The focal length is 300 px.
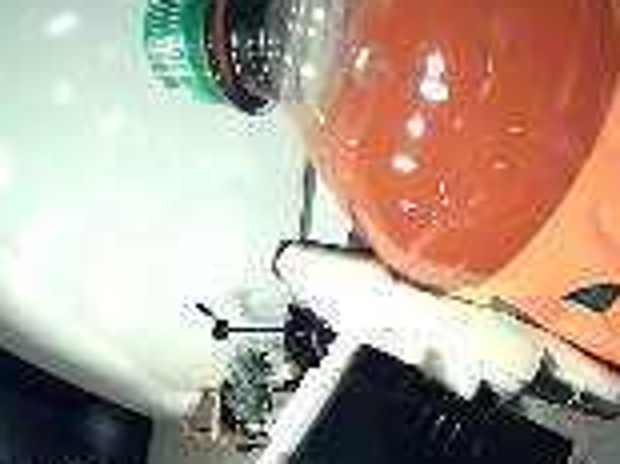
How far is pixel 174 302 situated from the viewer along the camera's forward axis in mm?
1351

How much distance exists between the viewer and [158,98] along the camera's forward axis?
0.652 metres

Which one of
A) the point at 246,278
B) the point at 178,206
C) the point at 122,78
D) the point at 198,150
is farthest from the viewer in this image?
the point at 246,278

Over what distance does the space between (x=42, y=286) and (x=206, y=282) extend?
0.997 meters

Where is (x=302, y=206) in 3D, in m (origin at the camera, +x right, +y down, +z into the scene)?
(-0.022, -0.078, 0.929)

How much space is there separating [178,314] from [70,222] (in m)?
0.745

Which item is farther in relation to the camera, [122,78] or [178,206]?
[178,206]

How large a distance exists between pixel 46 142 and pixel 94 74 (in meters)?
0.289

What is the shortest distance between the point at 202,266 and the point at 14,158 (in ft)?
2.561

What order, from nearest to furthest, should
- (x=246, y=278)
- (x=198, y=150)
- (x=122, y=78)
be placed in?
(x=122, y=78) → (x=198, y=150) → (x=246, y=278)

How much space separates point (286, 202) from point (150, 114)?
17.25 inches

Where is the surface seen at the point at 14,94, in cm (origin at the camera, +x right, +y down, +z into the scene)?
(-71.3, -43.4, 54.7)

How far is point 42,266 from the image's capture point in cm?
110.4

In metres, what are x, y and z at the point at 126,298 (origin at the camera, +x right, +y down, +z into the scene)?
(-0.923, 0.297, 1.336)

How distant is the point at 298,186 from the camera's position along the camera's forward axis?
871mm

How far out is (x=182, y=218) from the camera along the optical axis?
3.116 feet

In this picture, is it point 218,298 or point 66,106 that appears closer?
point 66,106

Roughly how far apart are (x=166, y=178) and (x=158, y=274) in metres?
0.539

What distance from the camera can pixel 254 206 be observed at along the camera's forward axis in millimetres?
925

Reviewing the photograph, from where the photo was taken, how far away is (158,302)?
1357mm

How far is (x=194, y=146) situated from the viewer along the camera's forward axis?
0.761 metres

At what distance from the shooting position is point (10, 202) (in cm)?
80.5

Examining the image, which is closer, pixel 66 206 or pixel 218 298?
pixel 66 206
